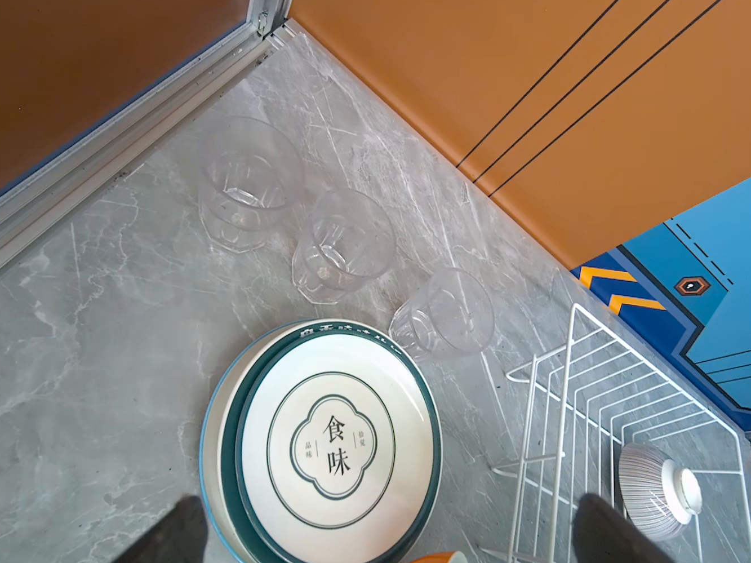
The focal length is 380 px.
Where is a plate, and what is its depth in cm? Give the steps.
Position in the image: (337, 460)
Endpoints: (235, 465), (440, 444)
Span in the image = sqrt((440 - 235)**2 + (465 - 444)**2) = 206 px
Real span ~ 18.1 cm
Depth = focal length * real span / span in the image = 380 * 18.1 / 206 = 33.4 cm
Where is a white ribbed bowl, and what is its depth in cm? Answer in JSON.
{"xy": [660, 486], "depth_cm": 47.8}
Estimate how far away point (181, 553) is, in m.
0.080
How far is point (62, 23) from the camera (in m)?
0.272
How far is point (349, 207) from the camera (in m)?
0.453
